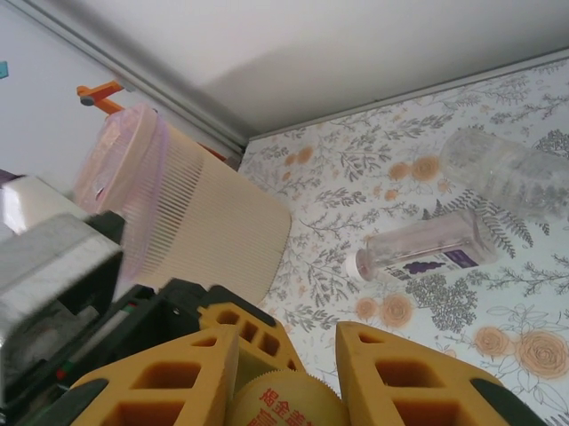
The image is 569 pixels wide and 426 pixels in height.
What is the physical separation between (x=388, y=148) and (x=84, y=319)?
487mm

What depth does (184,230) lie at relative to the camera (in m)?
0.481

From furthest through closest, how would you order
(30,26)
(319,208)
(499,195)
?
(30,26)
(319,208)
(499,195)

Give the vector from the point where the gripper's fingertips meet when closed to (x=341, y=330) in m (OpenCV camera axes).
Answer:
(0.013, -0.006, -0.009)

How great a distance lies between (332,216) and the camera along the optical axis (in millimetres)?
559

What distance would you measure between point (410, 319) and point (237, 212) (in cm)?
28.5

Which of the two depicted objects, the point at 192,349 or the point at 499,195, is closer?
the point at 192,349

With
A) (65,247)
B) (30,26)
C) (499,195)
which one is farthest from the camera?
(30,26)

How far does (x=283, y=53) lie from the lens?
0.627 m

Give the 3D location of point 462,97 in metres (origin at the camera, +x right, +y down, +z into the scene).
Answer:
(0.243, -0.158, 0.476)

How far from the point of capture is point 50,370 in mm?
135

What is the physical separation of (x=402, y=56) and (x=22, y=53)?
2.201ft

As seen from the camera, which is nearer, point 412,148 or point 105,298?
point 105,298

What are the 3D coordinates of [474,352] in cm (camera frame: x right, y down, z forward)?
(18.6, 13.9, 34.2)

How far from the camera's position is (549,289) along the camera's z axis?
12.63 inches

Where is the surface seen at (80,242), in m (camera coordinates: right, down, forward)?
(-0.064, 0.010, 0.109)

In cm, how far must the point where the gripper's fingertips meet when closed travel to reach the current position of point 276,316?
48.2

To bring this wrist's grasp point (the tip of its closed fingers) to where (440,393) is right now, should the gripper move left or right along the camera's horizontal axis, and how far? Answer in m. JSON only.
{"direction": "right", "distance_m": 0.026}

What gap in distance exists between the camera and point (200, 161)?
0.499 metres

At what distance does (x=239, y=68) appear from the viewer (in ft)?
2.332

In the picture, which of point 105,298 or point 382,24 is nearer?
point 105,298

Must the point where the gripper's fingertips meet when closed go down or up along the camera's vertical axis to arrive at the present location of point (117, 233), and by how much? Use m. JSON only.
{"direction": "up", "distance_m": 0.027}

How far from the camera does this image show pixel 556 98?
38.8 cm

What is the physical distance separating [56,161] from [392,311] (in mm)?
660

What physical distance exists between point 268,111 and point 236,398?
31.33 inches

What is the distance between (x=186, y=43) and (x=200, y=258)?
0.451 metres

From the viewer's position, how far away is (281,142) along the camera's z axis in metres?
0.763
